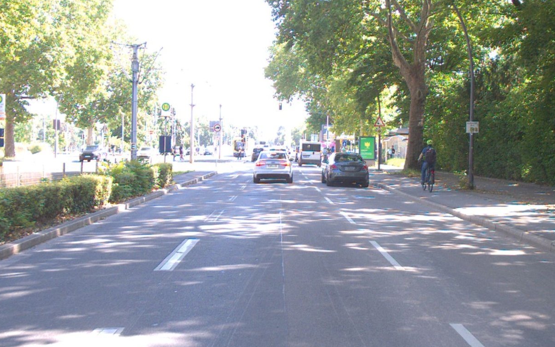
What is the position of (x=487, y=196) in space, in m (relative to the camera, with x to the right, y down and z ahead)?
(6.88, 0.72, 24.06)

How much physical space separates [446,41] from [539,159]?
51.6 ft

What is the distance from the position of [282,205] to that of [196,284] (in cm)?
1213

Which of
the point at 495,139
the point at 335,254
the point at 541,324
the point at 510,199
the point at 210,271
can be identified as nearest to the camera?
the point at 541,324

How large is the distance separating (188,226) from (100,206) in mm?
4443

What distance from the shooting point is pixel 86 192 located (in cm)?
1701

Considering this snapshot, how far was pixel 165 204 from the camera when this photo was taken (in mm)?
21475

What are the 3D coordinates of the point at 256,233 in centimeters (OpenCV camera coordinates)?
(-38, 105, 1360)

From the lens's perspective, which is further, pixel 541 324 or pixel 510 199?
pixel 510 199

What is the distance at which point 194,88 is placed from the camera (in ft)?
229

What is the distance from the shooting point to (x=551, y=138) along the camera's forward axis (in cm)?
2775

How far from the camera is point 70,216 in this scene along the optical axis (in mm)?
16027

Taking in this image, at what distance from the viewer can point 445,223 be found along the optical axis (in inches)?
667

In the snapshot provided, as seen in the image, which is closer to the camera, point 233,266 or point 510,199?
point 233,266

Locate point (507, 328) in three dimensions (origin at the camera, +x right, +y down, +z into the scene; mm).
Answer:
(2053, 1323, 6598)

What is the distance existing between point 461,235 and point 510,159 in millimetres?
19751

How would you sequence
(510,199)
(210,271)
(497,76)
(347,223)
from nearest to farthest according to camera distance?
(210,271) < (347,223) < (510,199) < (497,76)

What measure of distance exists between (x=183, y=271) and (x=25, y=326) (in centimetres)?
306

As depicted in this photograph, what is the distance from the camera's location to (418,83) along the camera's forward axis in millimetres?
40038

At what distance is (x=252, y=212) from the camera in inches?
724

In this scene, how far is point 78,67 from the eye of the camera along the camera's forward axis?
65.3 metres

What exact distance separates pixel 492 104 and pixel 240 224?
24.6 meters

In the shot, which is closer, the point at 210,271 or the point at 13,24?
the point at 210,271
